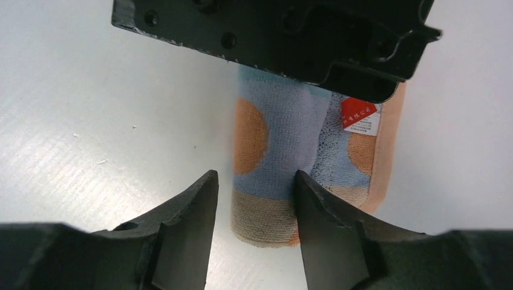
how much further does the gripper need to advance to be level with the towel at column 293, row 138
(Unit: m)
0.006 m
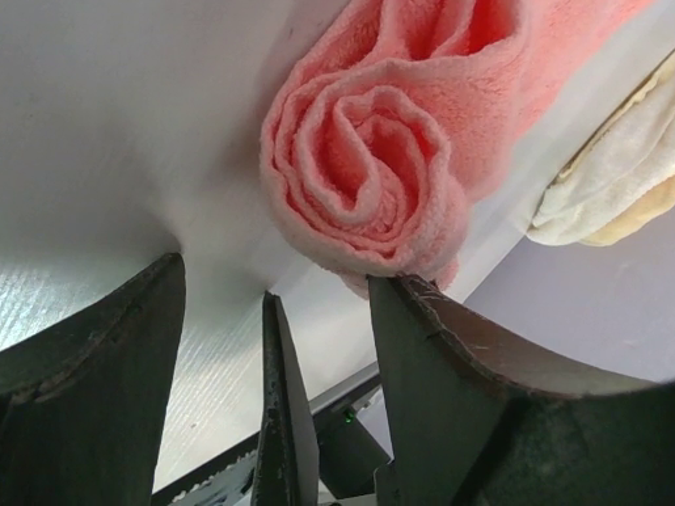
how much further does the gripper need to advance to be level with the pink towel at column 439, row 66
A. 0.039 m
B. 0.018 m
B
